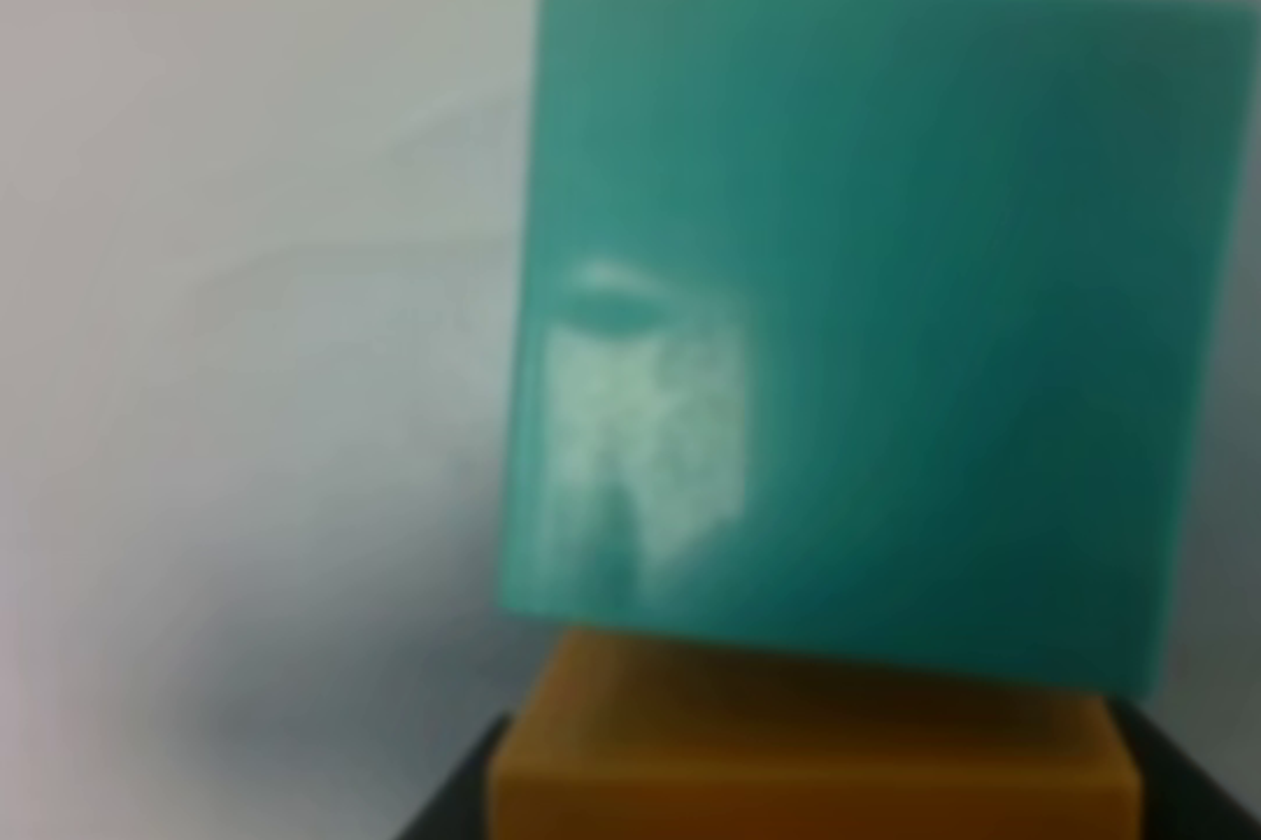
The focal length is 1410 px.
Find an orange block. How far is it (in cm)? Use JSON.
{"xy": [715, 815], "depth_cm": 9.2}
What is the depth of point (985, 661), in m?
0.087
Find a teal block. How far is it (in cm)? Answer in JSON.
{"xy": [871, 271], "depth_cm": 8.4}
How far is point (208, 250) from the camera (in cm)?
12.5
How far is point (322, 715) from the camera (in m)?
0.131
